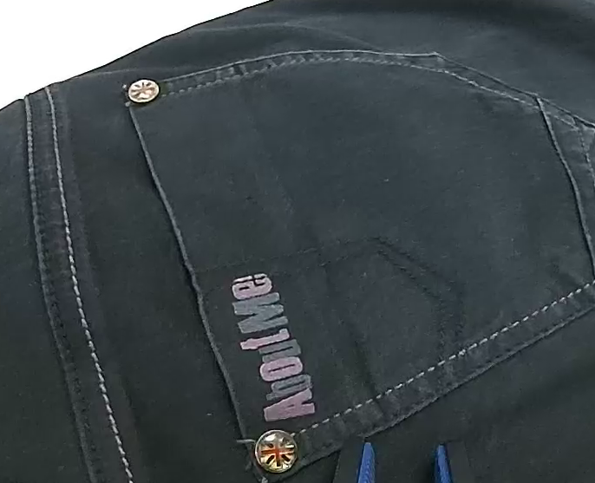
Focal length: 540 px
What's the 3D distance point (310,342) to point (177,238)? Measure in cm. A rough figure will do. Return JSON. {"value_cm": 5}
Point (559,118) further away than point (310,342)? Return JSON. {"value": true}
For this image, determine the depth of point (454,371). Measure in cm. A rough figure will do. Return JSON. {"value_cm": 12}
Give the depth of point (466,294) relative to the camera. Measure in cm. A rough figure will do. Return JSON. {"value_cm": 13}
